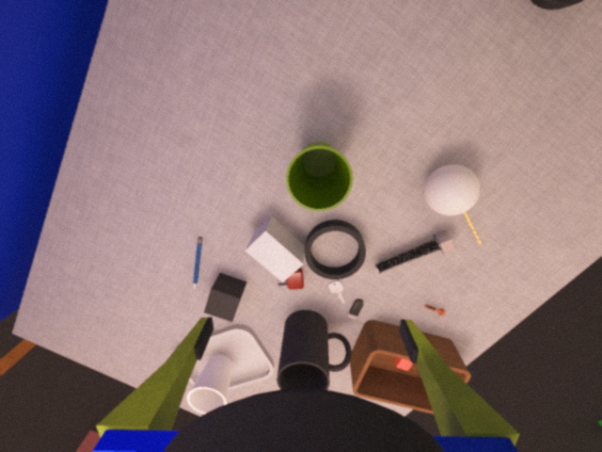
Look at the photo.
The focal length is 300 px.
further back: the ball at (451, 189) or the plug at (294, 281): the plug
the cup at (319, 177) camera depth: 44cm
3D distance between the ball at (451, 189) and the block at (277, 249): 24cm
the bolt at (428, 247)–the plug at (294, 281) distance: 21cm
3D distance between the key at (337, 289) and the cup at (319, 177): 20cm
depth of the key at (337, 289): 51cm
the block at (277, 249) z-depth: 43cm
